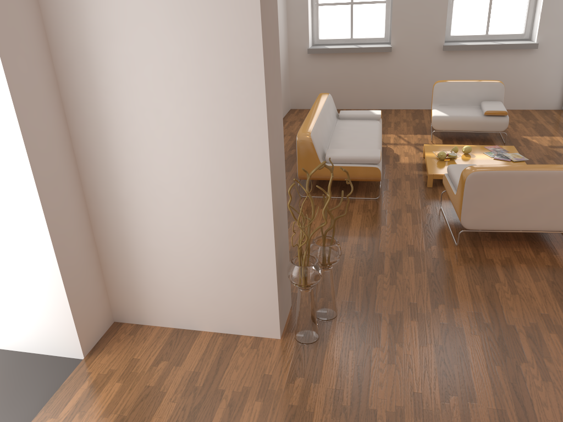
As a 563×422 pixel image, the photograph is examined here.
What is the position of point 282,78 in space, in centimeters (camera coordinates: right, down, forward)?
(1, -209, 771)

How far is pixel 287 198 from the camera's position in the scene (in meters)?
4.93

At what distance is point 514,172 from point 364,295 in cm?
143

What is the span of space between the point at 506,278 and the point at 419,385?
4.24 feet

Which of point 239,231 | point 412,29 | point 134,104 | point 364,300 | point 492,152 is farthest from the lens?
point 412,29

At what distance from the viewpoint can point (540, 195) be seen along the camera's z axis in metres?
3.58

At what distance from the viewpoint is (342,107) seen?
8263 mm

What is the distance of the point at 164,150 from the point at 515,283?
2.52 m

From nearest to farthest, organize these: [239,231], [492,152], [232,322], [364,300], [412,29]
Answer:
[239,231] < [232,322] < [364,300] < [492,152] < [412,29]

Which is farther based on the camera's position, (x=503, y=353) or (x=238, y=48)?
(x=503, y=353)

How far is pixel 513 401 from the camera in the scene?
8.04 ft

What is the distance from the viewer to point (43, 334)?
9.47ft

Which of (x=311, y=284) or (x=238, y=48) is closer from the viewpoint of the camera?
(x=238, y=48)

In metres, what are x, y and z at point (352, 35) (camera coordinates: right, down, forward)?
(1.17, -2.90, 8.06)

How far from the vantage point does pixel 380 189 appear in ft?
15.5

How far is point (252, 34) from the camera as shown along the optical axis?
2243 millimetres

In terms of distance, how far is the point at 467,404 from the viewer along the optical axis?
2.45 metres

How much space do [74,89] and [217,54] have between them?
2.71 feet

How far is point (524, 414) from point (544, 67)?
257 inches

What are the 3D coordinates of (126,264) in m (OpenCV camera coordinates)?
(-0.95, 0.32, 2.98)

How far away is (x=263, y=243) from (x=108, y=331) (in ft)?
4.07

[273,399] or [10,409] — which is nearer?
[273,399]

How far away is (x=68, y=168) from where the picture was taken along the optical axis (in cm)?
267
